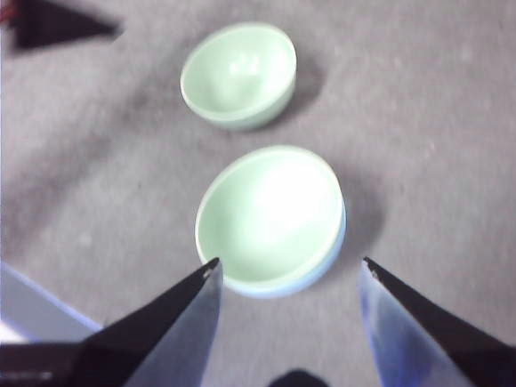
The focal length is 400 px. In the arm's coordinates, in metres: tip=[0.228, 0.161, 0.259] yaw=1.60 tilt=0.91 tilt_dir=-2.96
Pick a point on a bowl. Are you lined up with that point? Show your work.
Bowl: pixel (237, 76)
Going straight down, the gripper lands at: (344, 364)
Offset right in the picture ≈ -0.110 m
Offset up in the picture ≈ 0.328 m
Picture right, in the arm's axes = (cos(yaw), sin(yaw)) = (cos(1.60), sin(1.60)) = (-0.029, 1.000)
Picture up, in the arm's axes = (-sin(yaw), cos(yaw)) = (-1.000, -0.029)
Move = offset right × picture right + offset up × picture up = -0.110 × (-0.029, 1.000) + 0.328 × (-1.000, -0.029) = (-0.325, -0.120) m
Target = tip + move = (0.228, 0.161) + (-0.325, -0.120) = (-0.097, 0.041) m
Length of the move = √((-0.325)² + (-0.120)²) = 0.346 m
Lined up (within 0.02 m)? 0.346 ≥ 0.02, so no
